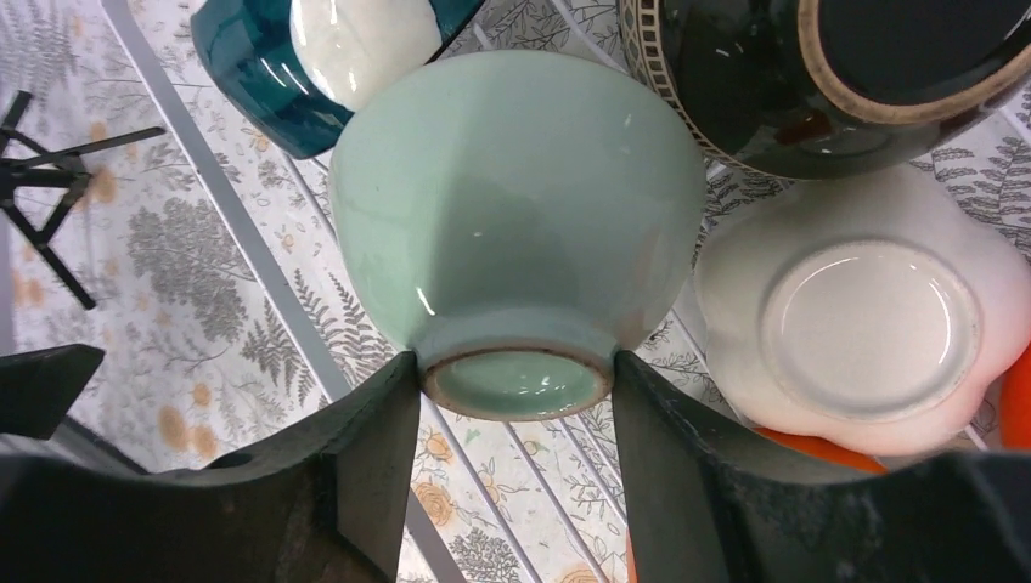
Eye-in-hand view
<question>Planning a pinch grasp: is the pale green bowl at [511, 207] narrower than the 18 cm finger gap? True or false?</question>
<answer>True.</answer>
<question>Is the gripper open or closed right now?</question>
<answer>It's partly open, with its jaws on either side of a bowl's foot.</answer>
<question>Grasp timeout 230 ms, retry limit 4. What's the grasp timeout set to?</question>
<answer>230 ms</answer>
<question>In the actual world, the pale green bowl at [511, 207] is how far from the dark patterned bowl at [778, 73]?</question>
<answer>Around 6.4 cm.</answer>
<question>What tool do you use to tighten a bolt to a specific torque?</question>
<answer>A torque wrench</answer>
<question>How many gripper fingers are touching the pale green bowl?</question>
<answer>Two</answer>
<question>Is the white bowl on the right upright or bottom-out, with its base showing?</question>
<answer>Bottom-out, base showing</answer>
